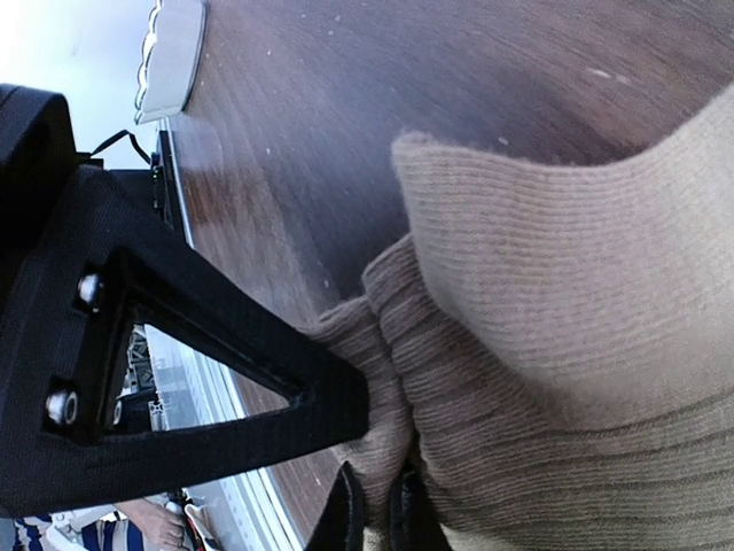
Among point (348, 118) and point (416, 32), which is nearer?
point (416, 32)

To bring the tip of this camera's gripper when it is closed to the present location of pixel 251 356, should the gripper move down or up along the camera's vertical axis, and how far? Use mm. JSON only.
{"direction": "up", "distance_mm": 37}

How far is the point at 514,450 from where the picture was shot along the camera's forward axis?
2.64 inches

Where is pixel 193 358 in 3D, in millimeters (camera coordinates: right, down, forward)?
(-145, 69, 287)

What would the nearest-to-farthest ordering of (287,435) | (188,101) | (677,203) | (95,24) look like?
(677,203)
(287,435)
(188,101)
(95,24)

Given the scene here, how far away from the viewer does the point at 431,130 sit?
81mm

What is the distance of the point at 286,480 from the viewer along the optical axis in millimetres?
168

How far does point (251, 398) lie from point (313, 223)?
11.6 centimetres

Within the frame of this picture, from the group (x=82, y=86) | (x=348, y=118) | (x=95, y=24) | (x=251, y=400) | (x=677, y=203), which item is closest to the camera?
(x=677, y=203)

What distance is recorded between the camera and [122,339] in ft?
0.242

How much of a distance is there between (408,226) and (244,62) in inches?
5.88

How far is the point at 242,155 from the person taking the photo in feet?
0.579

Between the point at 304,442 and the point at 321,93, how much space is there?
0.102 m

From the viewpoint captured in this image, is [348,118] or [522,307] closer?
[522,307]

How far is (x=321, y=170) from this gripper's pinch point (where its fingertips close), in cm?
9.2

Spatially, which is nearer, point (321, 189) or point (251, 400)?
point (321, 189)

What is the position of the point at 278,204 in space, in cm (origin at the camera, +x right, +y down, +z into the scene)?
(-3.6, -2.6, 14.5)

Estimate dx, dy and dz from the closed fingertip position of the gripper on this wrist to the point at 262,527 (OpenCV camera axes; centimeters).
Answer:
(-7.4, 11.1, 11.8)

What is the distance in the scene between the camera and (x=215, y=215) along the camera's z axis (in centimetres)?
22.0

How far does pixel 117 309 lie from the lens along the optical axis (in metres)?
0.068

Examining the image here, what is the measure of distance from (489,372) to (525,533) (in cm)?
3.7

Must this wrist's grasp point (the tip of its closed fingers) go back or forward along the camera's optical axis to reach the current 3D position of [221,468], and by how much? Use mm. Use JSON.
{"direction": "back", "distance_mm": 33}

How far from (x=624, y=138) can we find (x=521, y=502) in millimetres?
69

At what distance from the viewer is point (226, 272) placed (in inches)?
8.11

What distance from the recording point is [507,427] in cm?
6.8

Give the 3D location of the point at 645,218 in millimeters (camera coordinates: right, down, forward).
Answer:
(38, -8, 45)
